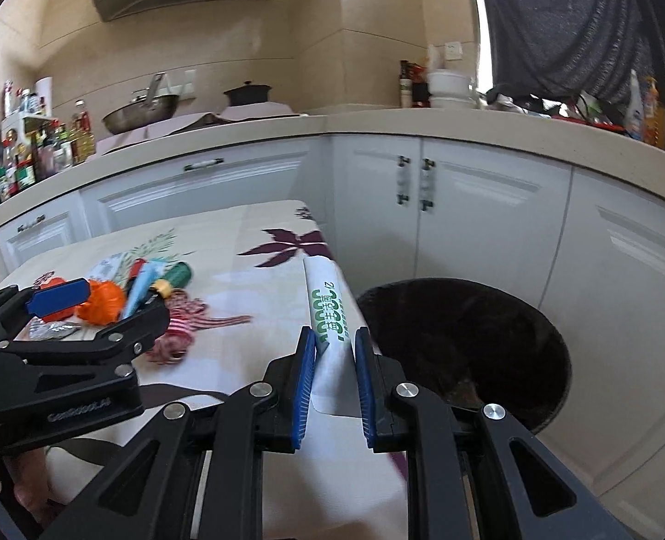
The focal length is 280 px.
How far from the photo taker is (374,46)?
0.840 meters

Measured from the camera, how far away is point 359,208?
84.9 cm

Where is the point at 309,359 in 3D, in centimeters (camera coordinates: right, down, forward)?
(-0.9, 3.3, 10.1)

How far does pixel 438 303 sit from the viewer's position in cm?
38.6

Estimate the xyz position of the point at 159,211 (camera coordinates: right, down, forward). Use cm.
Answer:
(-49.4, -16.4, 69.0)

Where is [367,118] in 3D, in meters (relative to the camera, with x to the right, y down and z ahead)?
(0.090, -0.395, 0.662)

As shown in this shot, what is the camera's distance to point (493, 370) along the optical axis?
34.6 cm

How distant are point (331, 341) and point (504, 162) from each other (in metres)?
0.471

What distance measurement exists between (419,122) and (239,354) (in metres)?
0.558

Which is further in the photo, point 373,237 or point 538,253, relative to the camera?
point 373,237

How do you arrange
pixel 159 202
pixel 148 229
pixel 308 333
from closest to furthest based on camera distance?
1. pixel 308 333
2. pixel 148 229
3. pixel 159 202

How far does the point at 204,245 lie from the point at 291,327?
22.6cm

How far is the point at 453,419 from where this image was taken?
6.8cm

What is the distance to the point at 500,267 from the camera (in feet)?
1.586

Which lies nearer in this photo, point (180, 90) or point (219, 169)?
point (219, 169)

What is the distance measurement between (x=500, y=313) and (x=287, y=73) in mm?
1406

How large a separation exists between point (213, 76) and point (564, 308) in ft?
4.929

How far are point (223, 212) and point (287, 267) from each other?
0.922 ft

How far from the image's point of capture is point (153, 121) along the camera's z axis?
2.377 ft

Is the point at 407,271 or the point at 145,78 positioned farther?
the point at 145,78

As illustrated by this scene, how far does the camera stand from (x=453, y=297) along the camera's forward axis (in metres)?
0.381

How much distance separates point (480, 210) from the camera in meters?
0.492

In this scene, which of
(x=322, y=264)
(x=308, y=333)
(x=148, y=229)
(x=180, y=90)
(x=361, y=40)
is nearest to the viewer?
(x=308, y=333)
